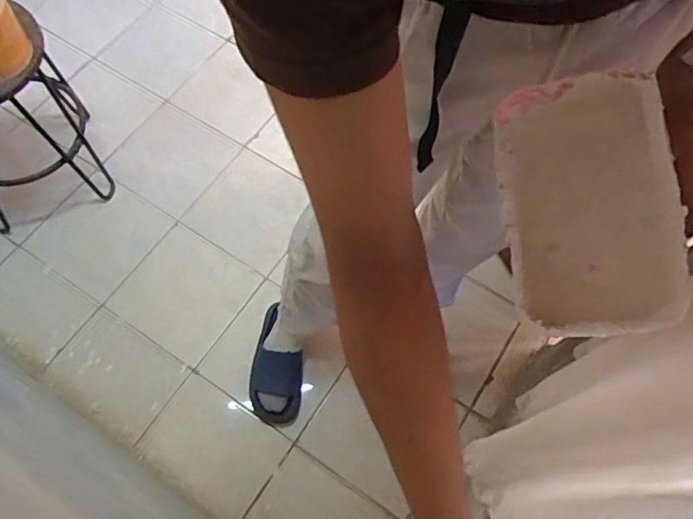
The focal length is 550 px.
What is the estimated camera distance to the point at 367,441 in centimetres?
124.5

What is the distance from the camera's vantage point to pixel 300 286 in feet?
3.268

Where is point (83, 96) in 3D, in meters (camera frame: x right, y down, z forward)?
(-0.755, -0.467, 1.550)

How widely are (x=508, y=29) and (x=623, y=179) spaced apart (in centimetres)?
18.5

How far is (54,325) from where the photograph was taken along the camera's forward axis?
51.17 inches

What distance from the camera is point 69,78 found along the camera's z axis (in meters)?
1.508

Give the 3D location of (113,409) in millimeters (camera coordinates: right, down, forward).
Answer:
(-544, 350, 1228)

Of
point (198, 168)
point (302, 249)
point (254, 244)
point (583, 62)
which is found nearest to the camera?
point (583, 62)

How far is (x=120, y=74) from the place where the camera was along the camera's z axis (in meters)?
1.835

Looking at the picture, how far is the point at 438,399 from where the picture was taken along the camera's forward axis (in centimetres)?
40.3

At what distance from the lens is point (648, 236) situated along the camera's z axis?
0.432 m

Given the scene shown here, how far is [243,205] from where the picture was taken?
1479 millimetres

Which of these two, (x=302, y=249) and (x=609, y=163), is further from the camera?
(x=302, y=249)

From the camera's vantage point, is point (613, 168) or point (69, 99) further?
point (69, 99)

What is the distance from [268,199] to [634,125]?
114.3 centimetres

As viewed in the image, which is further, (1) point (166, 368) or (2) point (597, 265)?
(1) point (166, 368)

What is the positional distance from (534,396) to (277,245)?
0.868 m

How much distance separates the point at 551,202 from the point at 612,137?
0.215ft

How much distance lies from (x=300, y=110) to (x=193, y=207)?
3.975 feet

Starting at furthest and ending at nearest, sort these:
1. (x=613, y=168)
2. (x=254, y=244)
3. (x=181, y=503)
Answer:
(x=254, y=244)
(x=181, y=503)
(x=613, y=168)

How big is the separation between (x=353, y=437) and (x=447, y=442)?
88.7 cm

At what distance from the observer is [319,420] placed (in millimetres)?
1242

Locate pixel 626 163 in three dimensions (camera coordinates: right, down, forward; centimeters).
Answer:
(21.9, -7.5, 44.5)
